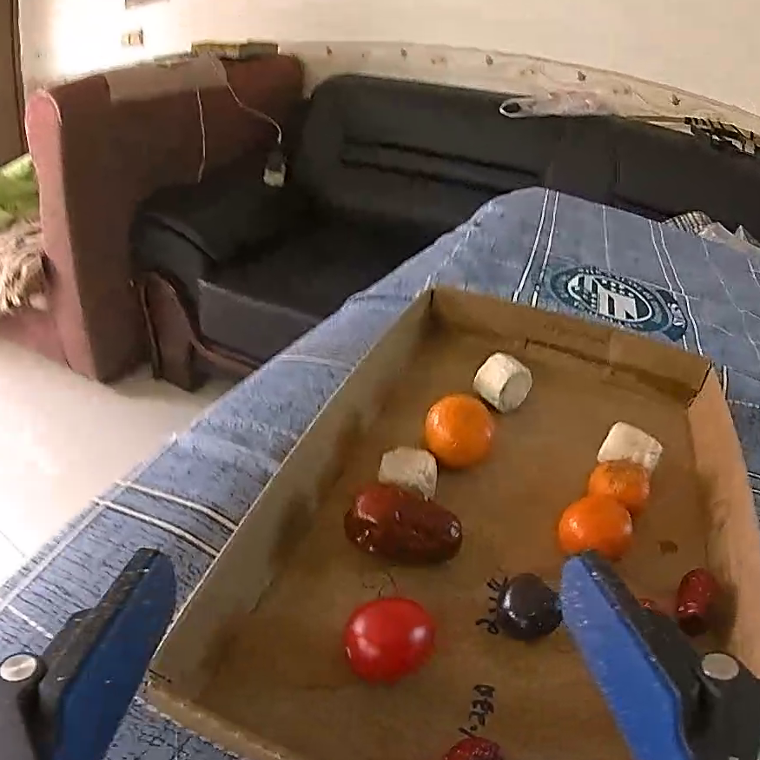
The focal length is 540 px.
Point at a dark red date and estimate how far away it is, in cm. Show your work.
Location: (388, 520)
Opposite edges: (349, 508), (459, 546)
Apparent size = sqrt((459 - 349)^2 + (546 - 508)^2) = 116 px
Actual size: about 4.7 cm
Depth = focal length * actual size / apparent size = 540 * 4.7 / 116 = 21.9 cm
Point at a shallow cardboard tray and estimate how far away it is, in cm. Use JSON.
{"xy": [253, 670], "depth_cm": 17.4}
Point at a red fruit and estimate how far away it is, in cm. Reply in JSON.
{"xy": [388, 638], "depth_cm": 16.5}
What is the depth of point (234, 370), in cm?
135.9
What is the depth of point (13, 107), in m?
2.26
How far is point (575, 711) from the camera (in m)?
0.16
